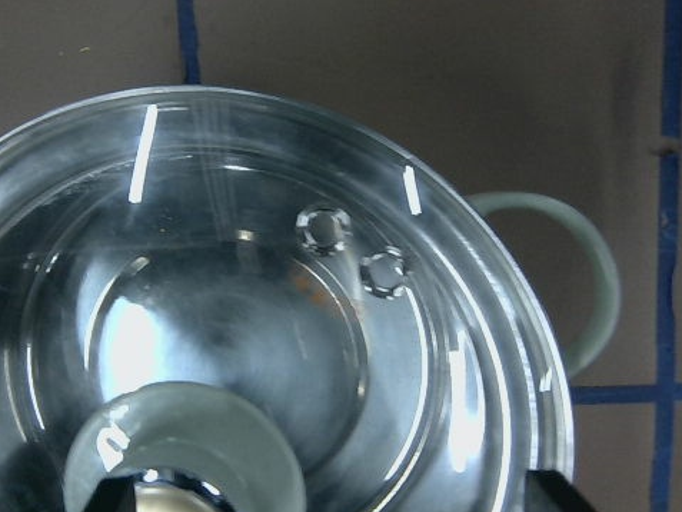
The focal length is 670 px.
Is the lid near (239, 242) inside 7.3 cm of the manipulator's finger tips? No
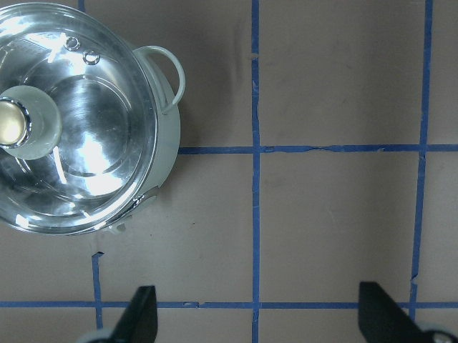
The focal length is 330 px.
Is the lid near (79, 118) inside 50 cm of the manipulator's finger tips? Yes
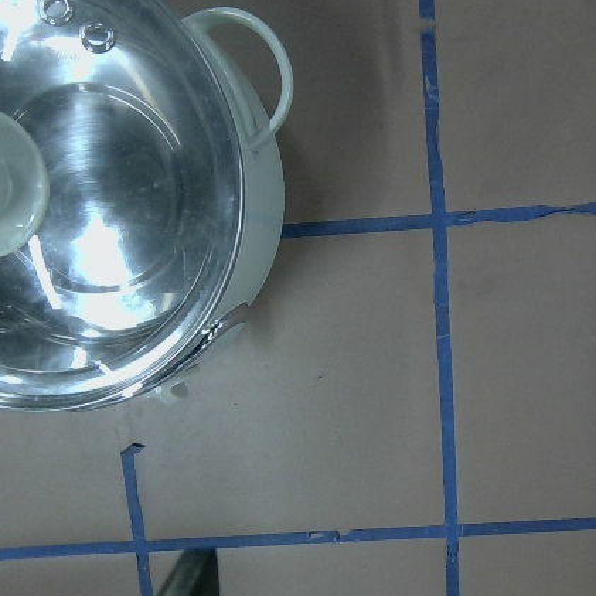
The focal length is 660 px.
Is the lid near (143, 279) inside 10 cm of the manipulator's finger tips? No
